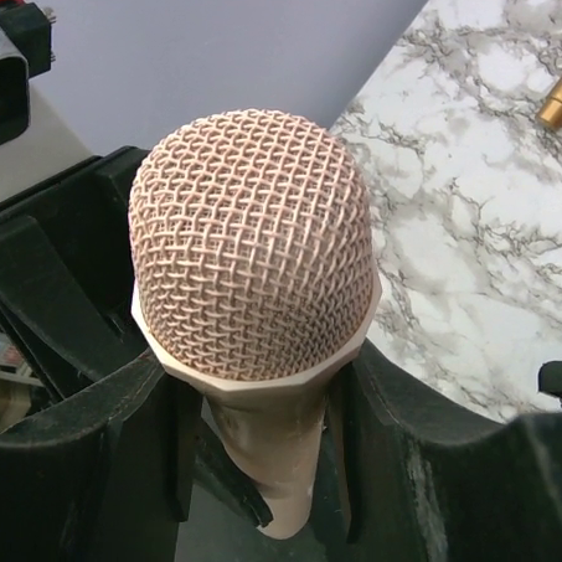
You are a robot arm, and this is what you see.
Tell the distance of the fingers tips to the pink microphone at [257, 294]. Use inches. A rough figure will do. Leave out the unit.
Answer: 3
